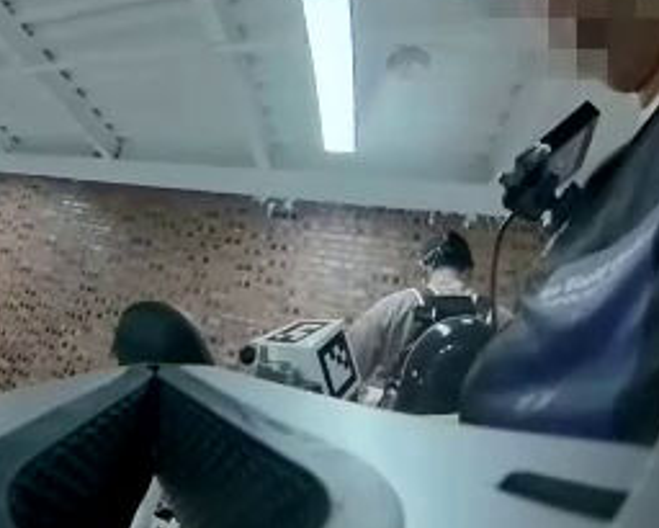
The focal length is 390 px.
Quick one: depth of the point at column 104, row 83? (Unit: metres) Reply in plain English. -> By my estimate, the point at column 104, row 83 is 2.32 m from the camera.
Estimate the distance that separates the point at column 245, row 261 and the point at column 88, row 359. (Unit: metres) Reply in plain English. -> The point at column 245, row 261 and the point at column 88, row 359 are 1.40 m apart.
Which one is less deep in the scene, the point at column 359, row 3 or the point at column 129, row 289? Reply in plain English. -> For the point at column 359, row 3 versus the point at column 129, row 289, closer to the camera is the point at column 359, row 3.
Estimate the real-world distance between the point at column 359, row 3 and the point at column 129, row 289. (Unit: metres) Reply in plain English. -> As the crow flies, the point at column 359, row 3 to the point at column 129, row 289 is 2.45 m.
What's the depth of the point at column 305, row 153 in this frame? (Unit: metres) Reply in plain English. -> The photo places the point at column 305, row 153 at a depth of 3.01 m.
